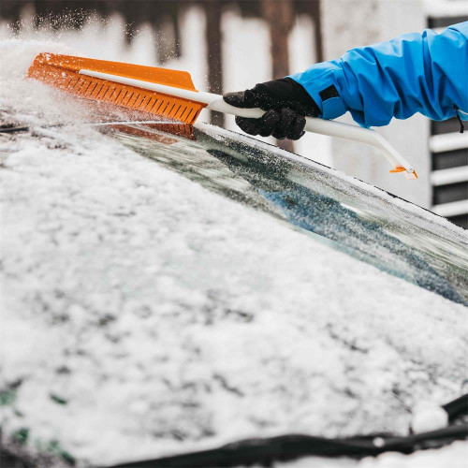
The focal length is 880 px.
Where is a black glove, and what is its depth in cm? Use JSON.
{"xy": [276, 107], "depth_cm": 141.3}
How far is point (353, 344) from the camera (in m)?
0.955
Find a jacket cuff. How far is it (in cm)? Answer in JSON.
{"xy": [323, 90], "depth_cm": 146.8}
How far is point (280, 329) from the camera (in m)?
0.942
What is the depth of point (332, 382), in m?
0.919
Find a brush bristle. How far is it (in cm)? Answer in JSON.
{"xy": [114, 92], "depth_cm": 135.0}
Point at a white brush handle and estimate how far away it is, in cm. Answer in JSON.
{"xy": [256, 112], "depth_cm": 139.9}
